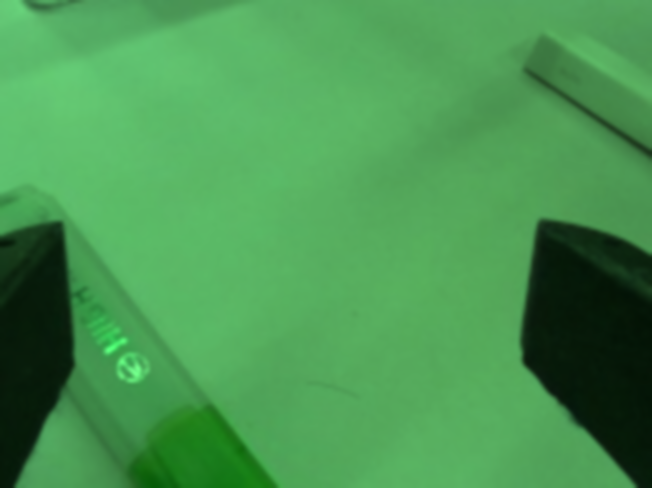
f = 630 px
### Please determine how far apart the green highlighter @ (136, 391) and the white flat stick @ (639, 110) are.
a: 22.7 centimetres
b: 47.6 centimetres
a

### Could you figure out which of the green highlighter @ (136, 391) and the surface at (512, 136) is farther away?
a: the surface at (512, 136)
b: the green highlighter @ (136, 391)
a

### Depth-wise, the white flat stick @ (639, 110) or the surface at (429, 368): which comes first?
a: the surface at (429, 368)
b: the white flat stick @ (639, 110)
a

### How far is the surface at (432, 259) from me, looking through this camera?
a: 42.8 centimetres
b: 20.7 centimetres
b

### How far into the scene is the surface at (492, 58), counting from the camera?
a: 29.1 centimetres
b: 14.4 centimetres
a

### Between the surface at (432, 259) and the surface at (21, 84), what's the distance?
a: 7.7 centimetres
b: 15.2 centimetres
b

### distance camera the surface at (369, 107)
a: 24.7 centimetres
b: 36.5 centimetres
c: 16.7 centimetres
a

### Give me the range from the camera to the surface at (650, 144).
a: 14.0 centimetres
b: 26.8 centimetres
b

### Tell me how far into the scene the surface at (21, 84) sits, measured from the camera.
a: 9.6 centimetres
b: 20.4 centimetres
b

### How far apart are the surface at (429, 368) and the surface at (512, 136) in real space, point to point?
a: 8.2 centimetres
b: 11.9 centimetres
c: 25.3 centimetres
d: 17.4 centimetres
b

